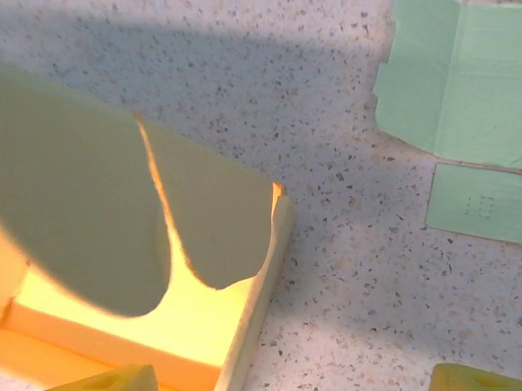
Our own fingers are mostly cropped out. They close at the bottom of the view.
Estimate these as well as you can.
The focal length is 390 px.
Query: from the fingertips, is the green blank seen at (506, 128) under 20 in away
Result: yes
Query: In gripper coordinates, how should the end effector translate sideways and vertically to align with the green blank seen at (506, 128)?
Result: right: 4.4 in / up: 1.4 in
